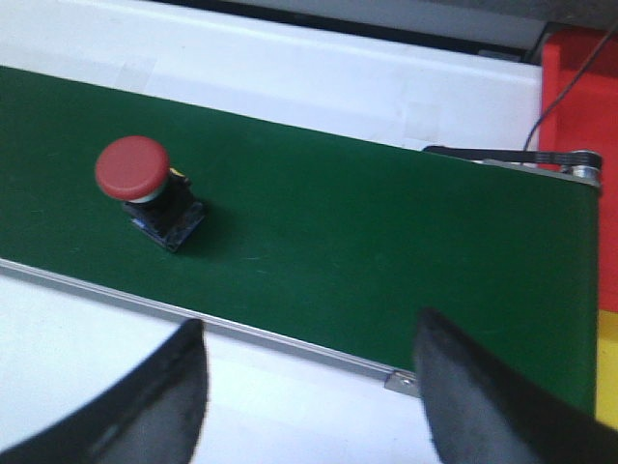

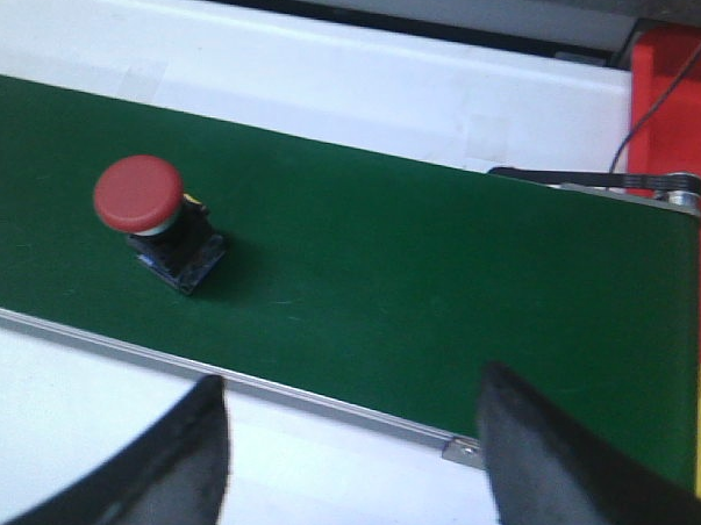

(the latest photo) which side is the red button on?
left

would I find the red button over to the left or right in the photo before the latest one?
left

